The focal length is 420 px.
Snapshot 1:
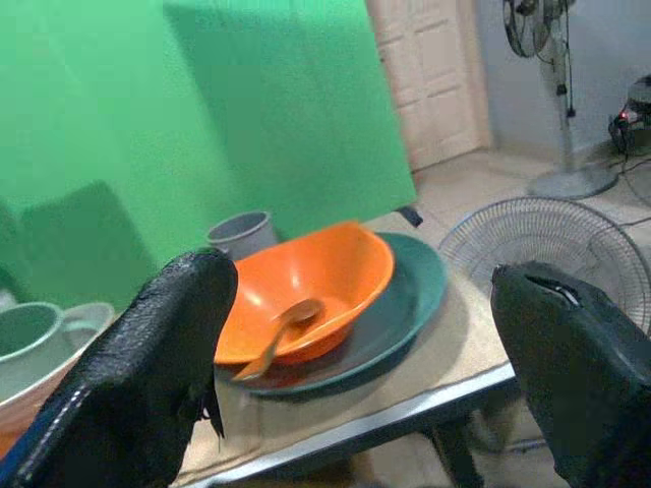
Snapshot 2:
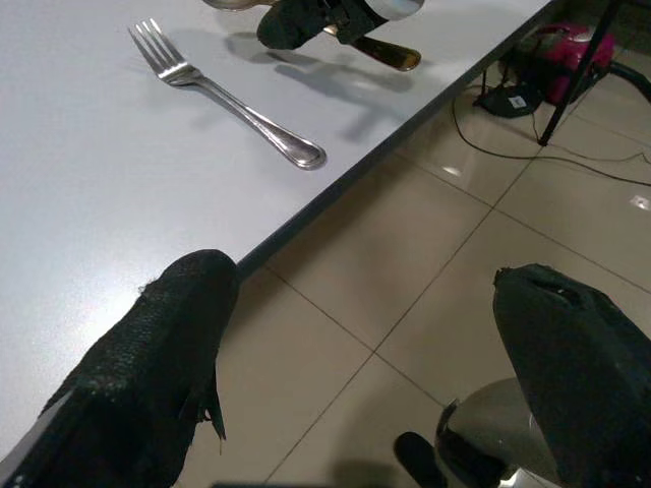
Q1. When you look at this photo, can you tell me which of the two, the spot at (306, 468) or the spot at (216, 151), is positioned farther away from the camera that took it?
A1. spot at (306, 468)

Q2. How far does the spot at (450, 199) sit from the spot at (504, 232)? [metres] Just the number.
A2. 0.151

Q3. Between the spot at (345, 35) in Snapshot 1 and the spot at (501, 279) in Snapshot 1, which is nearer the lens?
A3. spot at (501, 279) in Snapshot 1

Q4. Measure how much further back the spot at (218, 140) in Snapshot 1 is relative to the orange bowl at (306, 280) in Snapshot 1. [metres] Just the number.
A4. 0.104

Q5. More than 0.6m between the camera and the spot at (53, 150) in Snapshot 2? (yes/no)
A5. no

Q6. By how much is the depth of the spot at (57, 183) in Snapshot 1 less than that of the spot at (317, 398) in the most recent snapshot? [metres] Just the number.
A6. 0.321

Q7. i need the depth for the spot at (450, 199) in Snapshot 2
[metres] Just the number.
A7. 1.046

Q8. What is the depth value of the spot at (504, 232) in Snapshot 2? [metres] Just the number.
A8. 1.001

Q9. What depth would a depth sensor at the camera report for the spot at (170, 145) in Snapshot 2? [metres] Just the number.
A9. 0.249

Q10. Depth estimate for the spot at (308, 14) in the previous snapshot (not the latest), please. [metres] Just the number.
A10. 0.492

